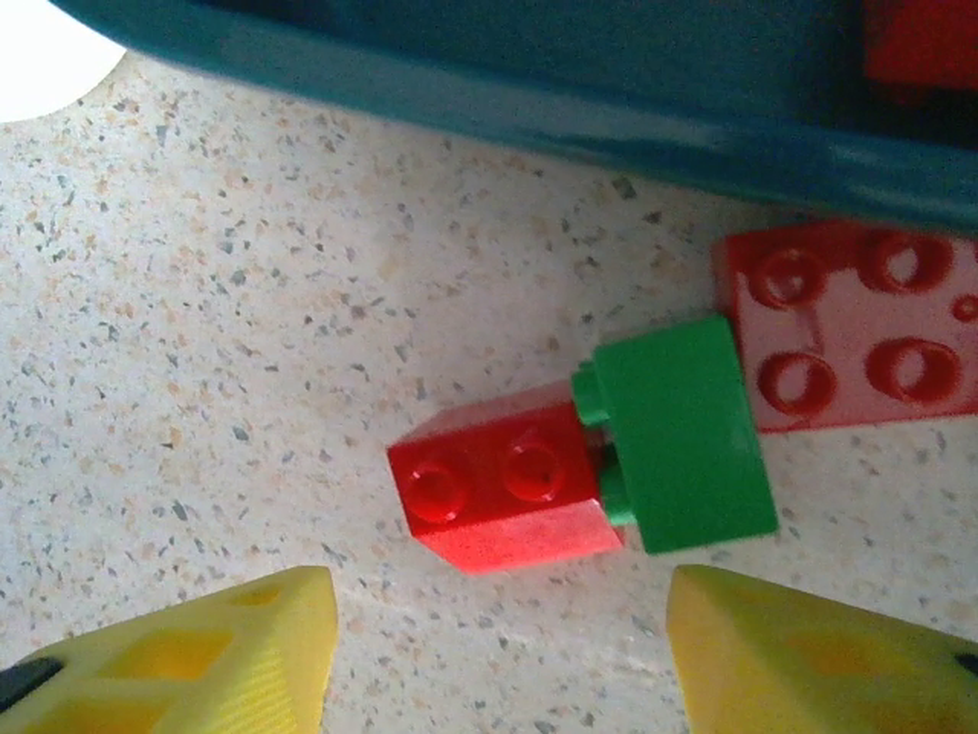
**Question:** Moving the larger red brick seen at (856, 329) horizontally to reach the green brick seen at (680, 435): right or left?
**Answer:** left

**Question:** Across the image, toward the larger red brick seen at (856, 329), which way does the small red brick seen at (497, 499) need to go? Left or right?
**Answer:** right

**Question:** Which direction in the image, down or up, should the larger red brick seen at (856, 329) be moved toward the small red brick seen at (497, 499)?
**Answer:** down

**Question:** From what you can see, is the small red brick seen at (497, 499) too wide to fit between fingers opened to 2 centimeters?
**Answer:** Yes.

